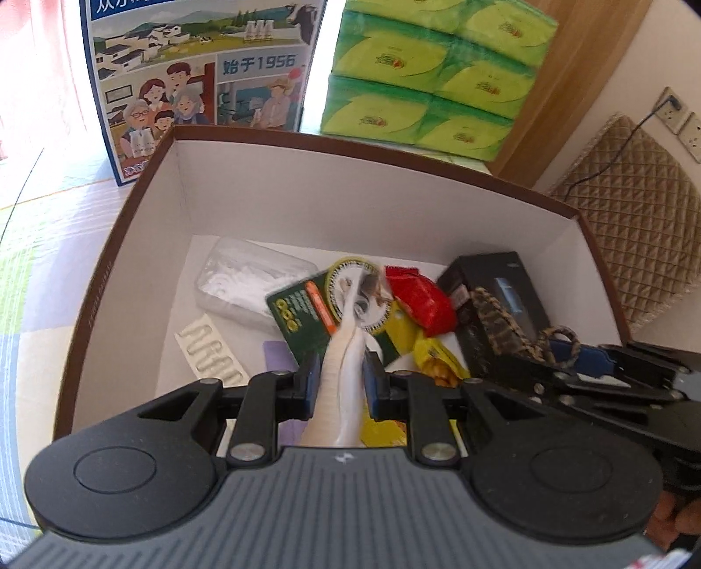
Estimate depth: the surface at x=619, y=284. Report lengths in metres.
Around 0.556 meters
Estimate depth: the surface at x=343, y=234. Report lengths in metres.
Around 0.276 meters
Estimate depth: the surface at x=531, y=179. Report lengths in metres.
Around 0.798 meters
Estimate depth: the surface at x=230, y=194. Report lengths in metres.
Around 0.232 meters
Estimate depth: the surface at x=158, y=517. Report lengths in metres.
Around 0.037 meters
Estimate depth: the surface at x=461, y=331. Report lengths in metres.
Around 0.269 meters
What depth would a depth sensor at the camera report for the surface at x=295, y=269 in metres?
Around 0.253 meters
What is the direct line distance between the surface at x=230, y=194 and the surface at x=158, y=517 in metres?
Around 0.228 meters
